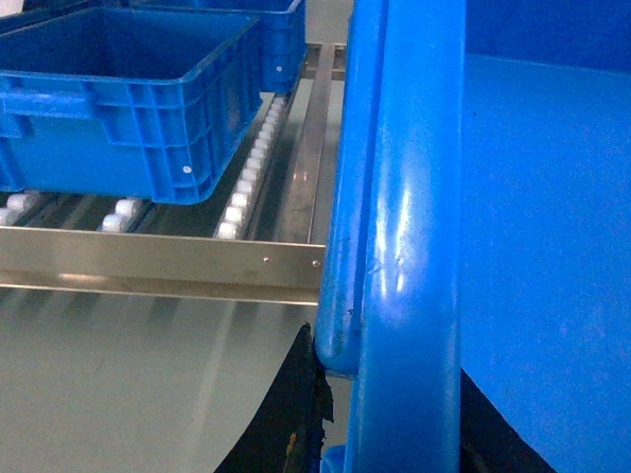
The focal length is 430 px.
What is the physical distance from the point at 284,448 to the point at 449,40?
2.94 inches

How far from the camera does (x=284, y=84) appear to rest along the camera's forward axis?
2.921 feet

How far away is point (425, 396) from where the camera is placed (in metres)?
0.06

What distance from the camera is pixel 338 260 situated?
7.3cm

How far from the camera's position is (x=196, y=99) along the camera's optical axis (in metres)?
0.51

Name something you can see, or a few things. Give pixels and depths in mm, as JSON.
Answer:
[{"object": "grey steel roller shelf", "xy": [156, 260], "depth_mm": 510}, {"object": "resting blue crate", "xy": [124, 101], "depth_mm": 485}]

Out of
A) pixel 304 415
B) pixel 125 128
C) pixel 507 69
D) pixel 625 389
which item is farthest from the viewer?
pixel 125 128

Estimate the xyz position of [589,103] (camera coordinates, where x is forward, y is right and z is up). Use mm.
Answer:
(273, 179, 87)

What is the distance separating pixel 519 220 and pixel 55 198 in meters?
0.62

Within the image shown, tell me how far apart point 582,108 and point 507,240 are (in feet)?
0.39

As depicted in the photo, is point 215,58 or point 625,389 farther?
point 215,58

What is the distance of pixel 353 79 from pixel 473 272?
186 mm

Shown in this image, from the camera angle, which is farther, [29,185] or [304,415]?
[29,185]

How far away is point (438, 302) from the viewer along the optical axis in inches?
2.57

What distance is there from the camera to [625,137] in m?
0.26

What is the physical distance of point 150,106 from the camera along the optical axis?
48.5 cm

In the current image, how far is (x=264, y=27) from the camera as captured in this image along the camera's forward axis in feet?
2.68

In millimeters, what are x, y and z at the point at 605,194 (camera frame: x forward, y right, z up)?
(245, 171, 25)
